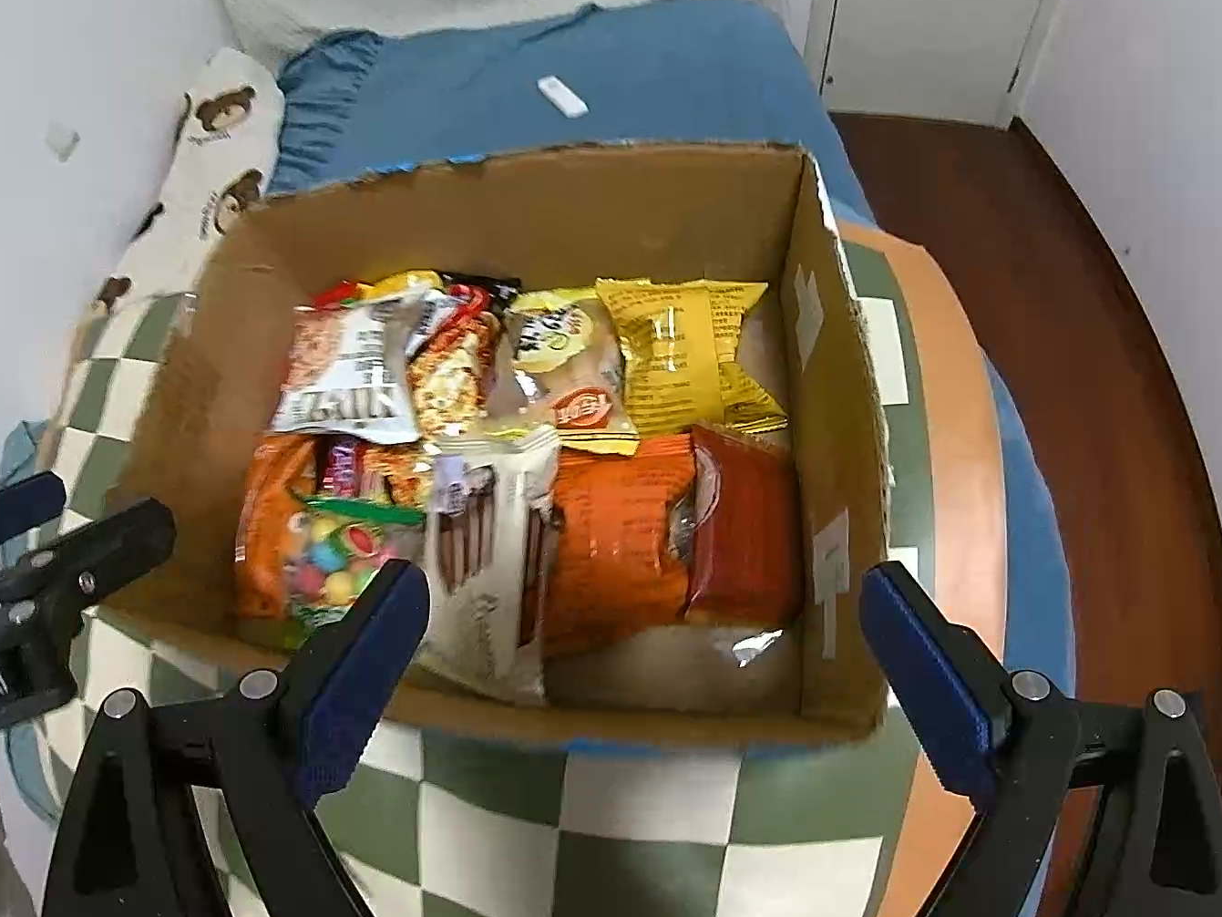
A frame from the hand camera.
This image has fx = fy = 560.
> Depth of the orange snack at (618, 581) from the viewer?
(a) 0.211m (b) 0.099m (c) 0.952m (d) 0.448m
(a)
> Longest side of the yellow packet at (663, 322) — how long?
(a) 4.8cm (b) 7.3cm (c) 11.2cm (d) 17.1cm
(b)
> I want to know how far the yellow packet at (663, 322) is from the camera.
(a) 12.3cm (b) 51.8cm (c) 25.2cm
(c)
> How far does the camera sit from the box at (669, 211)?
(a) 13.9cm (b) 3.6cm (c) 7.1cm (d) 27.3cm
(d)
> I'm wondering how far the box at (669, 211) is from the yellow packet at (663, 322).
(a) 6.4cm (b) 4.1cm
(a)
